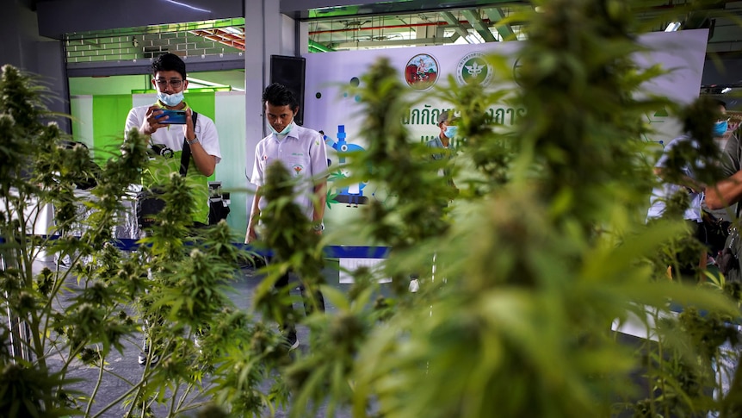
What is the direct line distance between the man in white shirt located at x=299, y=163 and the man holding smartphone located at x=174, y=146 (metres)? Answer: That's roughly 0.669 metres.
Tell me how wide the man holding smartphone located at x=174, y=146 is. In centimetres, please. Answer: Somewhere near 50.9 centimetres.
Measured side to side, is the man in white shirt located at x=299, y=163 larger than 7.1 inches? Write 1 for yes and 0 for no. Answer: 1
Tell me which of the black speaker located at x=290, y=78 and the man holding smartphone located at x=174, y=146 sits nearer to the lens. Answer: Closer: the man holding smartphone
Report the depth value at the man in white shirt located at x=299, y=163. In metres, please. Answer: Maybe 2.985 metres.
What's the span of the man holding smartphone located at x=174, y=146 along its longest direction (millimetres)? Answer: 1600 millimetres end to end.
